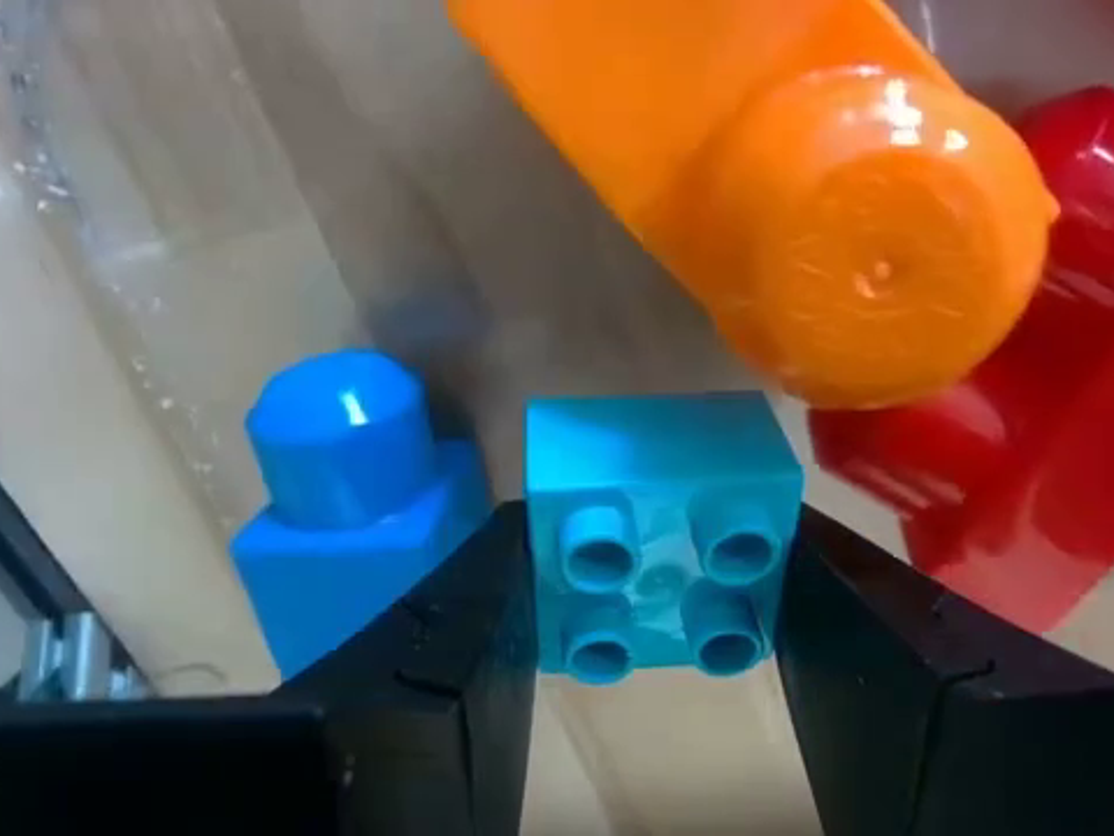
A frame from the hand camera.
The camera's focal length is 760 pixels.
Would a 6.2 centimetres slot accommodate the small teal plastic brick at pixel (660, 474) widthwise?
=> yes
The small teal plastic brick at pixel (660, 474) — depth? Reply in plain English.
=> In camera coordinates, the small teal plastic brick at pixel (660, 474) has a depth of 9.1 centimetres.
